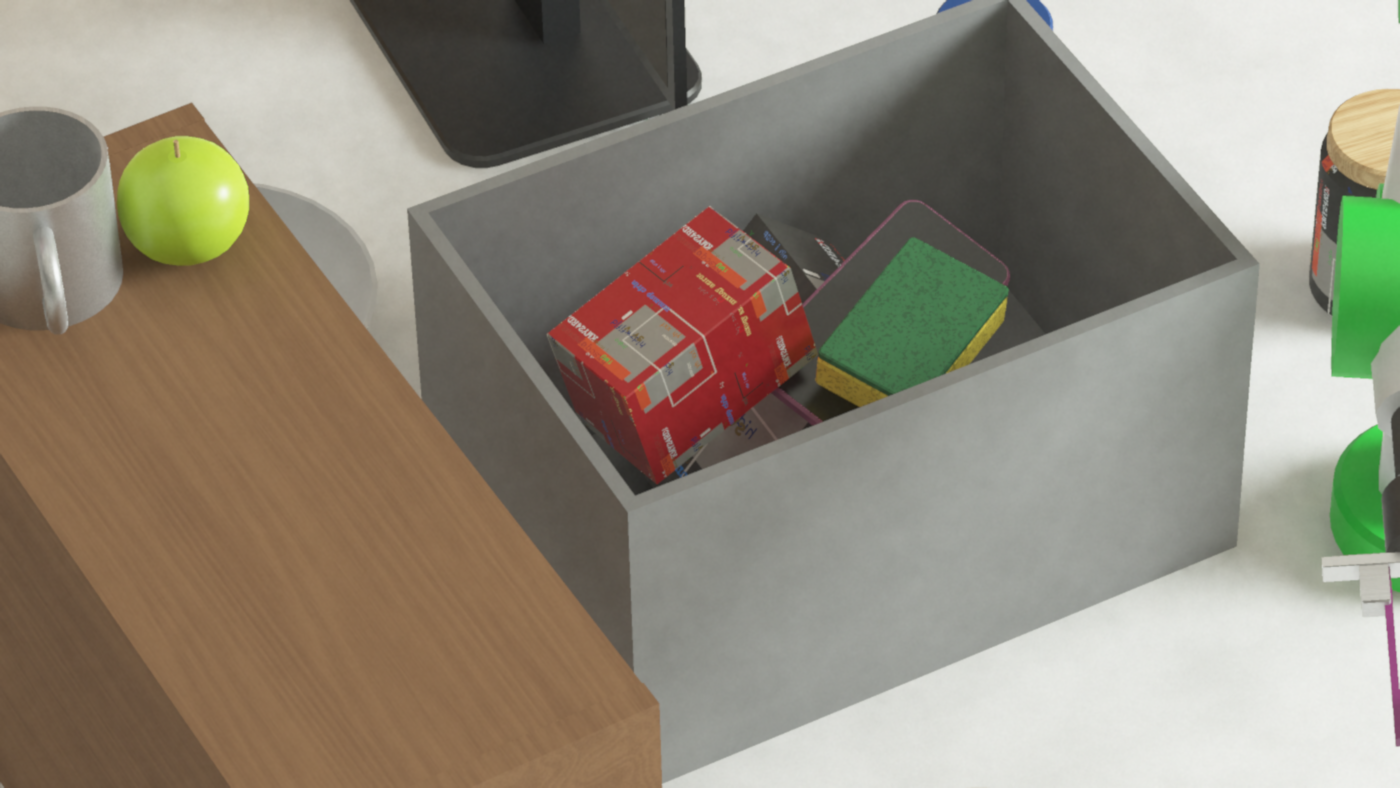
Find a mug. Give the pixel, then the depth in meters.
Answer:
[55,220], 2.575 meters

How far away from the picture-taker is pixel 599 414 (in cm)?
280.9

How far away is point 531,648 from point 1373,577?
422mm

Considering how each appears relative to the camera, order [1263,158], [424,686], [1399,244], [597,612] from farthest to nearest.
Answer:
[1263,158], [597,612], [1399,244], [424,686]

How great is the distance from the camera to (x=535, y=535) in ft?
9.331

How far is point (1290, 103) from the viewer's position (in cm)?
322.3

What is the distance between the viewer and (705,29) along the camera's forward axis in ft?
10.765

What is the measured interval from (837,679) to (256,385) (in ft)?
1.401

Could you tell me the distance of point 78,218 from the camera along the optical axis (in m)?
2.583

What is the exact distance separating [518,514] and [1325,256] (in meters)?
0.525

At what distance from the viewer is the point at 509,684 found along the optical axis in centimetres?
245.1

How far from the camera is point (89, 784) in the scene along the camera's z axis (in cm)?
266.3

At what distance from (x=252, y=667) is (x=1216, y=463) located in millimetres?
668

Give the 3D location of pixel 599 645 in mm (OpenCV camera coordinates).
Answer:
(-47, 118, 2468)

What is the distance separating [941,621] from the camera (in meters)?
2.872

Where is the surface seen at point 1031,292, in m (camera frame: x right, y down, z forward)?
(0.194, -0.059, 3.077)

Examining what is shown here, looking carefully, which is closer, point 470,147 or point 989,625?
point 989,625

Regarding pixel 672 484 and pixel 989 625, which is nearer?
pixel 672 484
